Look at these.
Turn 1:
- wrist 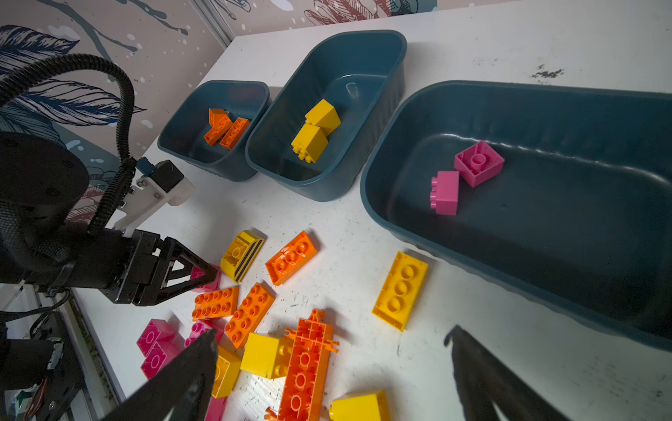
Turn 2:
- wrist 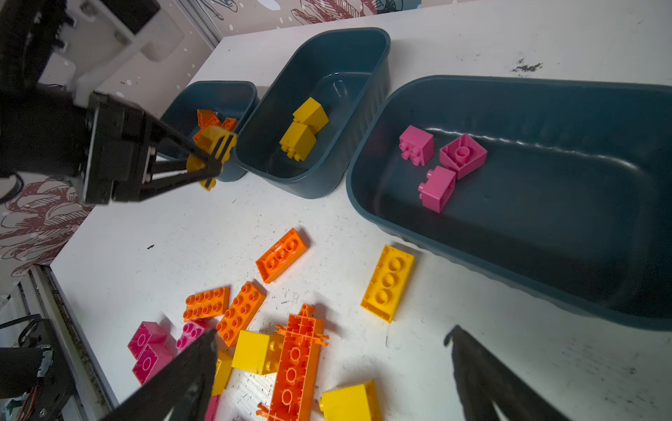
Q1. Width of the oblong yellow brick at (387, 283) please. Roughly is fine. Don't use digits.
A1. Three centimetres

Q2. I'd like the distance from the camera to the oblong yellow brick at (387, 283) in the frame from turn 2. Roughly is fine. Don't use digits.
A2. Twenty-three centimetres

